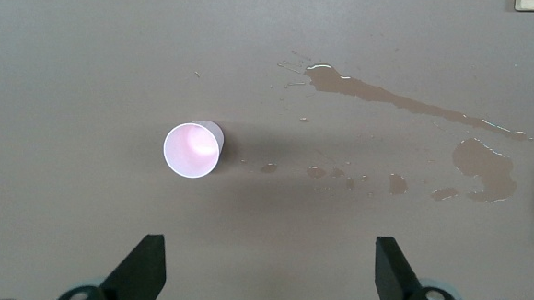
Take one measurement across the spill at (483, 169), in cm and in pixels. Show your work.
Physical size ≈ 6.9 cm
Endpoints: (469, 176), (509, 159)
Size in pixels = √((509 − 469)² + (176 − 159)²) = 43 px
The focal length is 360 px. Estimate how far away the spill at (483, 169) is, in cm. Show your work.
Depth = focal length × physical size / size in pixels = 360 × 6.9 / 43 = 57.8 cm
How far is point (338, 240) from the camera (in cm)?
59.1
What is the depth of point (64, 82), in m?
0.552
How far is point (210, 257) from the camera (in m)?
0.596
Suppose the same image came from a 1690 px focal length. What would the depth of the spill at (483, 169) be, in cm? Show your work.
Depth = focal length × physical size / size in pixels = 1690 × 6.9 / 43 = 271.2 cm
